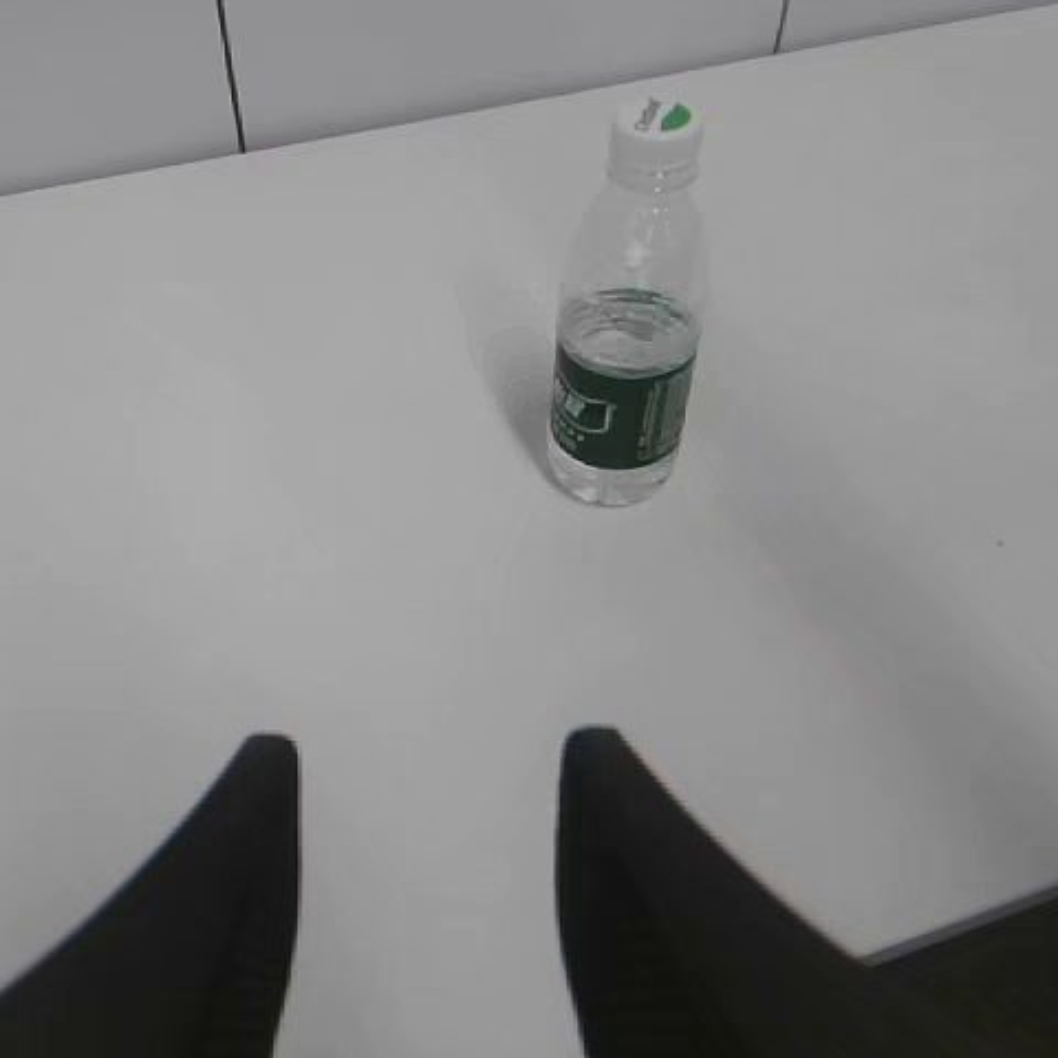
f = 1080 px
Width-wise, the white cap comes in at 1.1in.
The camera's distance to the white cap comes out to 14.2in.
